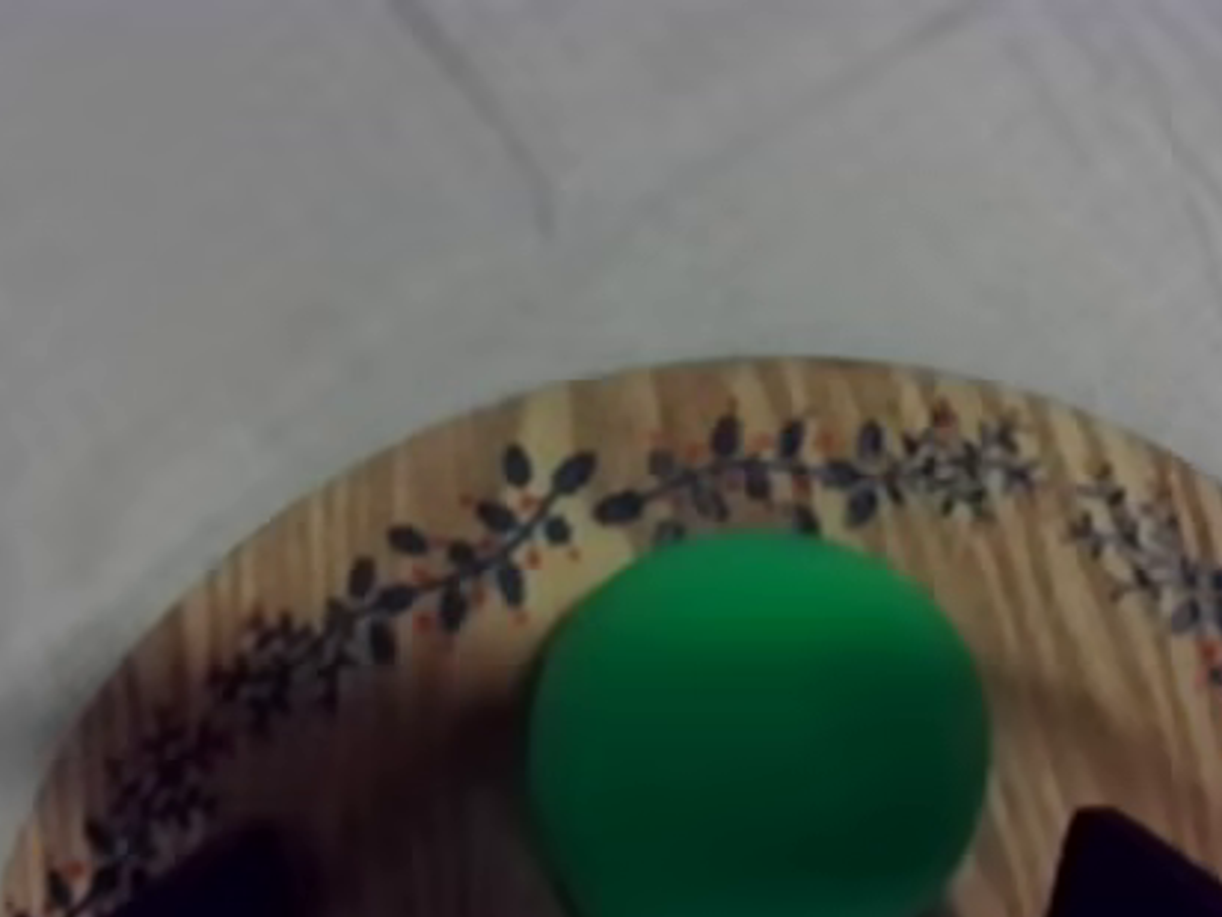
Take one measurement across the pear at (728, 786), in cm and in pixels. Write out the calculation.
Real size ≈ 7.3 cm
Endpoints: (555, 872), (973, 666)
Apparent size = √((973 - 555)² + (872 - 666)²) = 466 px
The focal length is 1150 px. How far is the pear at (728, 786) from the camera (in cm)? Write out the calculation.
Distance from the camera = focal length × real size / apparent size = 1150 × 7.3 / 466 = 18.0 cm
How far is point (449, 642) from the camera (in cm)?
21.6
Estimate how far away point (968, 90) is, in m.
0.245
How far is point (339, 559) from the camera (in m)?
0.218
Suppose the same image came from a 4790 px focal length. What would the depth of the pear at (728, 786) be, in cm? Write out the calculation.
Distance from the camera = focal length × real size / apparent size = 4790 × 7.3 / 466 = 75.0 cm
